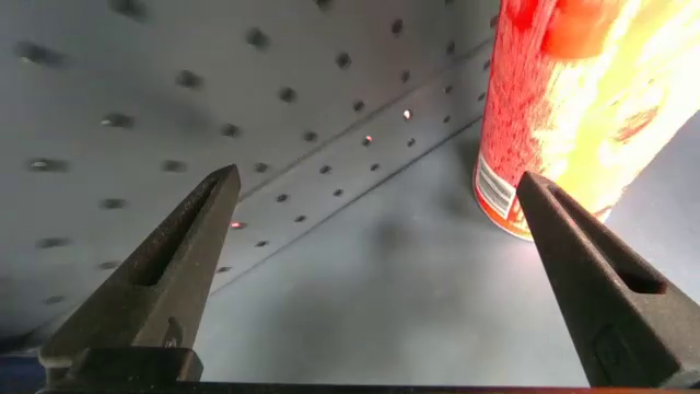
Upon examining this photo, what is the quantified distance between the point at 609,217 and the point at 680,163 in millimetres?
51

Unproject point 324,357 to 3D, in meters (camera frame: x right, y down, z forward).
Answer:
(-0.012, 0.078, 0.177)

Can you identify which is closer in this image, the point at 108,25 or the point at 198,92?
the point at 108,25

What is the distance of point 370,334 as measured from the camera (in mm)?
178

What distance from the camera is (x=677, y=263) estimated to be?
6.62 inches

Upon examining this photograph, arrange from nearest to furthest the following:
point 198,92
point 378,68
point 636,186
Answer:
point 198,92, point 378,68, point 636,186

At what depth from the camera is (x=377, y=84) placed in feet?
0.501

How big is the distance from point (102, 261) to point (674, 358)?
0.589 feet

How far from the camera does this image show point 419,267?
0.188 meters

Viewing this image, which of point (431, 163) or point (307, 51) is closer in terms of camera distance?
point (307, 51)

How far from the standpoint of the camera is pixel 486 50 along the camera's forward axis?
17.3 cm

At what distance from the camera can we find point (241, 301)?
0.196 metres

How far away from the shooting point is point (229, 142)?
0.136 meters

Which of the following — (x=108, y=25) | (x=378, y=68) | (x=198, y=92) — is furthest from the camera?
(x=378, y=68)

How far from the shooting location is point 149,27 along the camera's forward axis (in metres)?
0.096

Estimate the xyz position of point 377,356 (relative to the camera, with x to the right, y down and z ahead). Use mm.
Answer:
(14, 75, 173)

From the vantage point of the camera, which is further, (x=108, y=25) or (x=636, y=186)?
(x=636, y=186)

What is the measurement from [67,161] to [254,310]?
116mm

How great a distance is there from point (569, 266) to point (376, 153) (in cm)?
11.2

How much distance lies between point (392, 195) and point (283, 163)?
74 mm

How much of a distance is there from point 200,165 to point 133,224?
3.7 cm

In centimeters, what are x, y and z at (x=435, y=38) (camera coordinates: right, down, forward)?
(3.7, -6.9, 15.1)

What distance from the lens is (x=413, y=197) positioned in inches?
8.06
